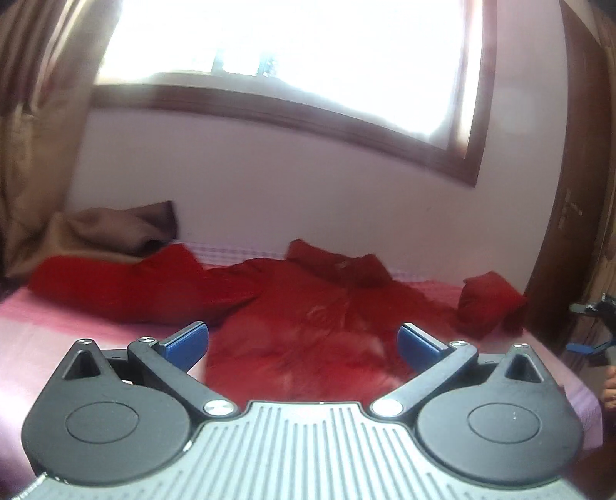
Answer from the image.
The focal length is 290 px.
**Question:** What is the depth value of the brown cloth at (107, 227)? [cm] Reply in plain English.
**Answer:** The camera is 52.1 centimetres from the brown cloth at (107, 227).

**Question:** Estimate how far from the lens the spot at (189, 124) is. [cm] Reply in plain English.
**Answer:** Estimated at 61.2 centimetres.

